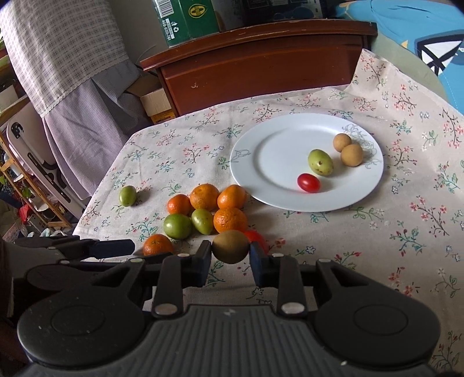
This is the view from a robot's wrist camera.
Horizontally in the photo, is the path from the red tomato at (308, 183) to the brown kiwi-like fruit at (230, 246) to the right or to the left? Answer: Left.
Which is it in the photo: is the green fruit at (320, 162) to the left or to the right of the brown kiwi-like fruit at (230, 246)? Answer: Right.
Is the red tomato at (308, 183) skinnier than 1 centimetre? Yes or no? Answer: No.
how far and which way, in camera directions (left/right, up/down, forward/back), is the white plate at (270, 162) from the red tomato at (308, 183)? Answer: Left: 3 centimetres, then up: 3 centimetres, then forward: 6 centimetres.
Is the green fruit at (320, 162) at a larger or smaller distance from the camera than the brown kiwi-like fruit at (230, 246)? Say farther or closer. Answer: Farther.
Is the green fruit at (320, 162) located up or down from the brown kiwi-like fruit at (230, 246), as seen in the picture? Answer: Up.
